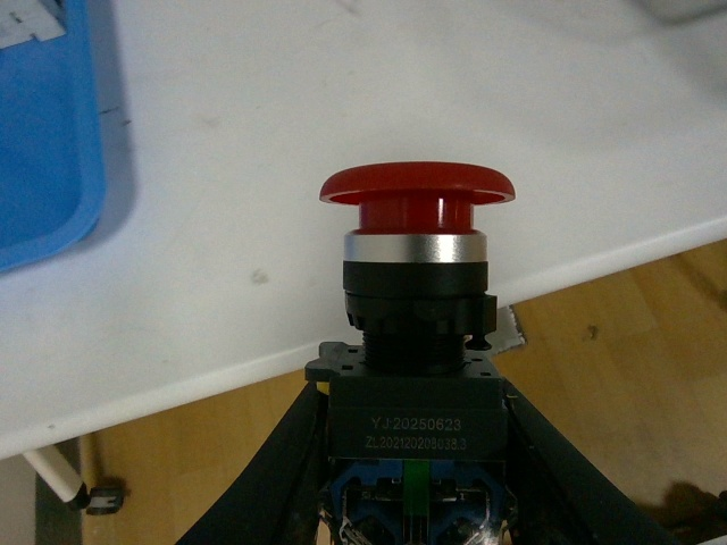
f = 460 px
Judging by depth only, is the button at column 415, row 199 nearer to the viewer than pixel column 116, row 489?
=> yes
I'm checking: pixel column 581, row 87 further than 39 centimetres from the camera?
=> no
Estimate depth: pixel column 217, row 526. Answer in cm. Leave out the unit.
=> 6.0
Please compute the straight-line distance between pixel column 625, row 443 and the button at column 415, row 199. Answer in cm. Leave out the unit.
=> 111.1
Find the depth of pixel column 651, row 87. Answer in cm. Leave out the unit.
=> 29.8
